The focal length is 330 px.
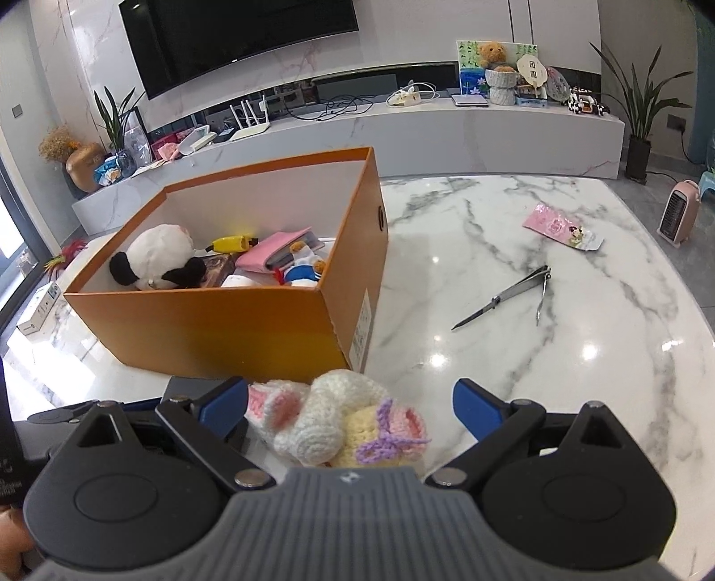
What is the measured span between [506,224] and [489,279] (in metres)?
0.109

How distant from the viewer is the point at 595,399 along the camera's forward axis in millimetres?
204

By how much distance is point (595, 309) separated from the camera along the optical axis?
0.858ft

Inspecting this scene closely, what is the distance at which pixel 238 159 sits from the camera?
146.7cm

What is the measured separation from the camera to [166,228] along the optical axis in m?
0.338

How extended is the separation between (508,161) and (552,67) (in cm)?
60.2

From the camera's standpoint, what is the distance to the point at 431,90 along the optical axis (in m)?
1.327

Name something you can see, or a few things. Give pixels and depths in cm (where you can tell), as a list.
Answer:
- pink packet [563, 226]: 35.2 cm
- pink wallet [277, 246]
- small white carton [38, 313]
- orange box [215, 331]: 21.9 cm
- panda plush [154, 257]: 31.2 cm

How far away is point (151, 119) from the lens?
1560 mm

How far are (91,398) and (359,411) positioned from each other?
34.3 cm

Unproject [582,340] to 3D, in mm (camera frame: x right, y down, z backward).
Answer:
(202, 34, -244)

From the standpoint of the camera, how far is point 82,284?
273 millimetres

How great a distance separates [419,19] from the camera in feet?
3.529

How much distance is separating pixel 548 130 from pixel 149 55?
2.010 meters

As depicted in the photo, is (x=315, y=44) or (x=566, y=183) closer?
(x=566, y=183)

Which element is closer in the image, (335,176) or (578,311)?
(578,311)

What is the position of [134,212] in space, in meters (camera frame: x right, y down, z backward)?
(-1.393, -0.578, -1.761)

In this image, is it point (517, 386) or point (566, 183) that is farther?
point (566, 183)
